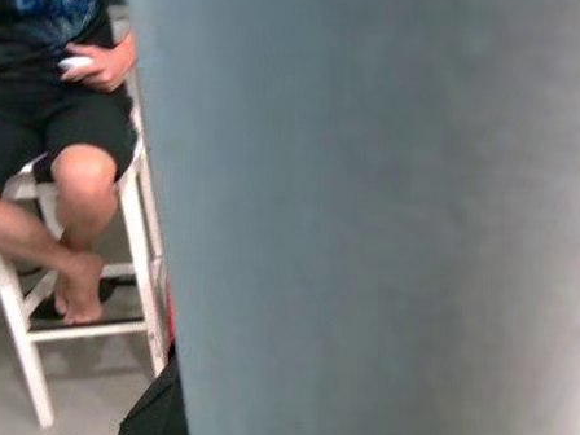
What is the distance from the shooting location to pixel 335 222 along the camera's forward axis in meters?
0.047

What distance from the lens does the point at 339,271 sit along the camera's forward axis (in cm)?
4.8

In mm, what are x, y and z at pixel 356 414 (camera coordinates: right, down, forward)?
(7, 21, 53)

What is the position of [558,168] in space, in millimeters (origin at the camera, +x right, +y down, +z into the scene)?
(23, -4, 45)

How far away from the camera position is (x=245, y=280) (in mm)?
52

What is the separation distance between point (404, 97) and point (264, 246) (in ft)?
0.060

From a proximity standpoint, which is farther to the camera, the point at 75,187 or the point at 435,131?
the point at 75,187

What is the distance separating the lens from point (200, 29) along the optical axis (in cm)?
4.6

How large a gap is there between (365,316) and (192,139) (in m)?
0.024

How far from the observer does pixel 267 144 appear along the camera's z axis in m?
0.047

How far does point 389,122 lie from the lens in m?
0.044

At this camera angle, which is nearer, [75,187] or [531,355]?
[531,355]

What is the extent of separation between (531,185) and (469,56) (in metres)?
0.012

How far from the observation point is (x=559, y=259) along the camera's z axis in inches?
1.85

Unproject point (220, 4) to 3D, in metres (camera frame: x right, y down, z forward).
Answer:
(-0.006, -0.018, 0.045)

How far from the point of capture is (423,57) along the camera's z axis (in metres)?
0.043

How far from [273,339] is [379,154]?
21mm

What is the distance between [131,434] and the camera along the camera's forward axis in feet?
0.229
